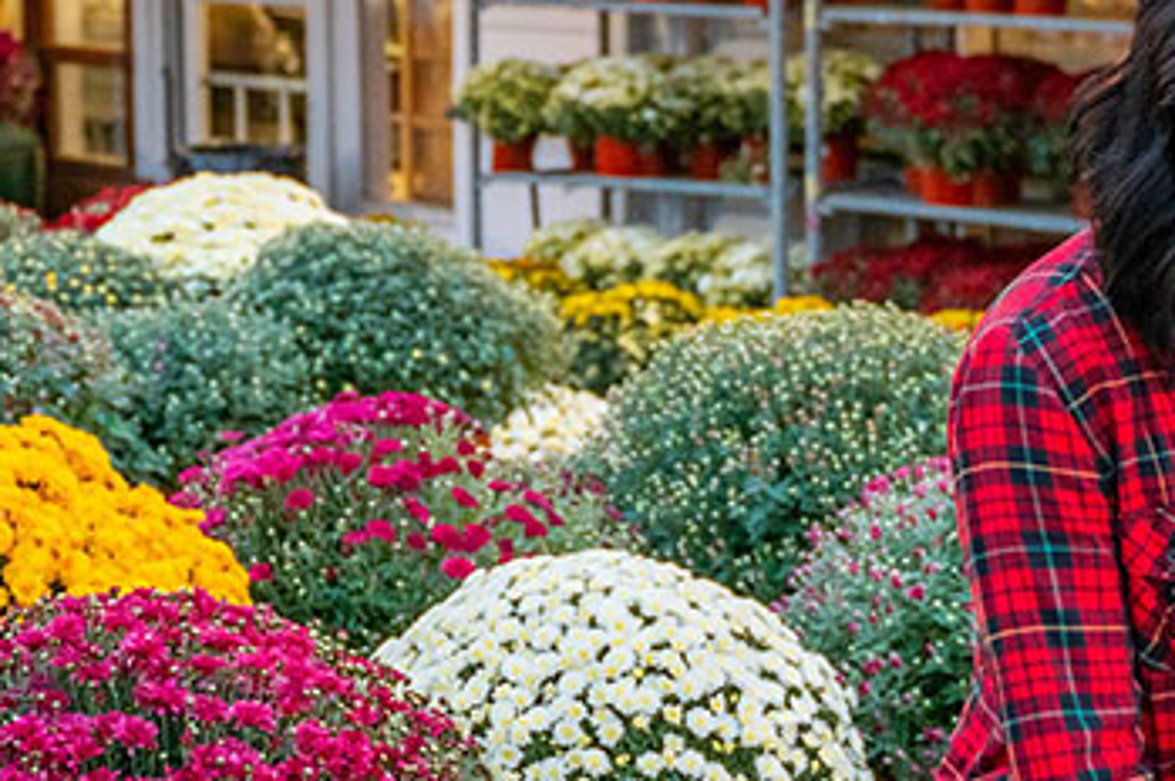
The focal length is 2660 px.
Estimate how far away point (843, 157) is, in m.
9.398
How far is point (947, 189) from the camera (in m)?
8.734
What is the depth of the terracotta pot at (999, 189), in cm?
864.1
